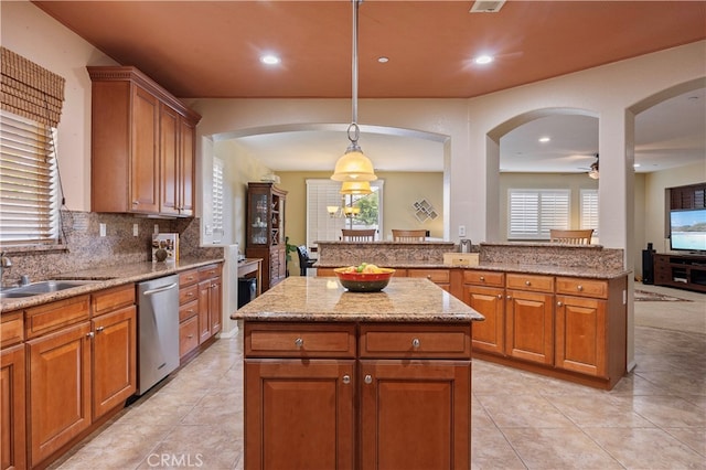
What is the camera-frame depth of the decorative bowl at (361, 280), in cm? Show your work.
Edge pixels: (336, 274), (393, 272)
Actual span parallel to the image plane ~ 30.9 cm
Span in pixels = sqrt((393 - 336)**2 + (274 - 272)**2) = 57 px
Focal length ~ 390 px
Distance from the camera = focal length * actual span / span in pixels = 390 * 30.9 / 57 = 211.4 cm
